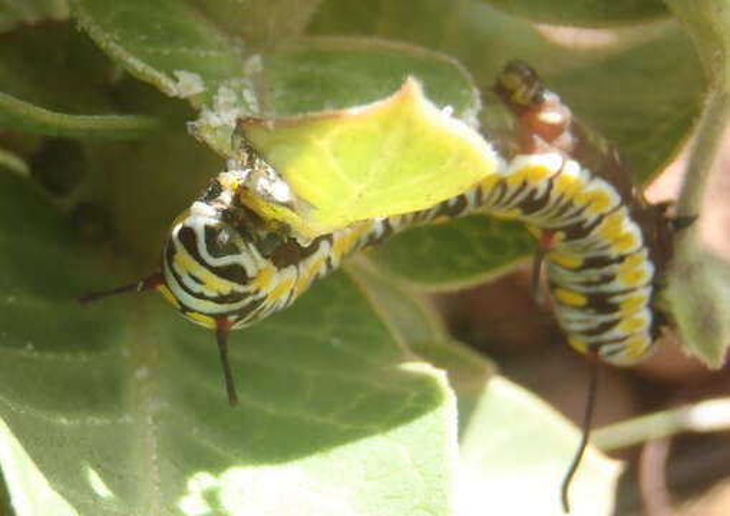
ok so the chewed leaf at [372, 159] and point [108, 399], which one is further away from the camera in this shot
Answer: point [108, 399]
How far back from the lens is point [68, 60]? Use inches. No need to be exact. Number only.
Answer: 5
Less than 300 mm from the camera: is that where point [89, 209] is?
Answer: Yes.
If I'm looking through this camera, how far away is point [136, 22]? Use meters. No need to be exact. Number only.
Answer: 0.11
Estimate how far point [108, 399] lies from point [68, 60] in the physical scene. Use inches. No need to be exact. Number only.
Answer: 1
